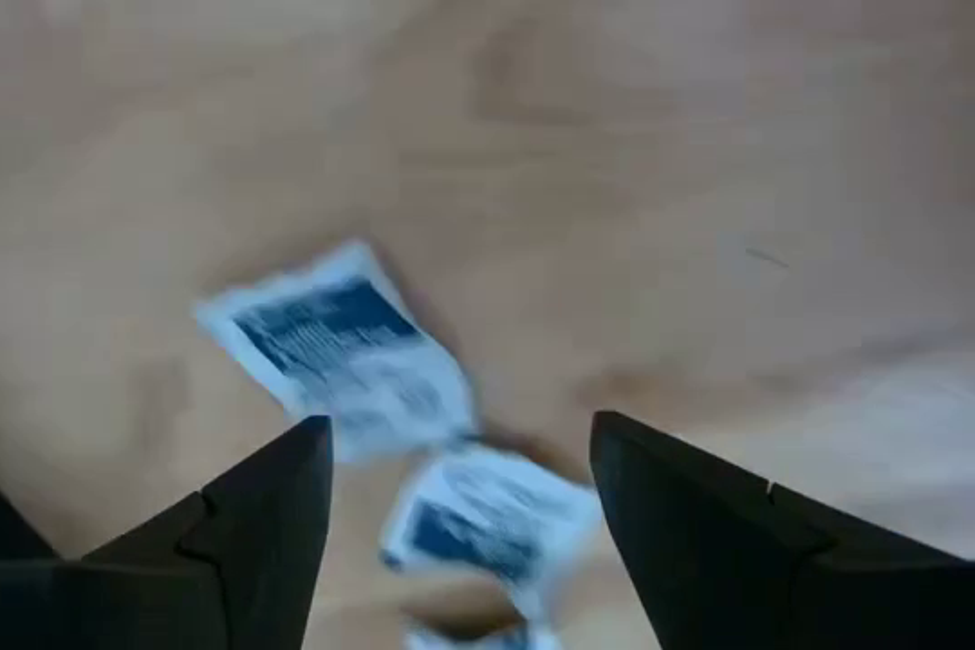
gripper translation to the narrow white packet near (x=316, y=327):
Left: 29mm, up: 13mm, forward: 21mm.
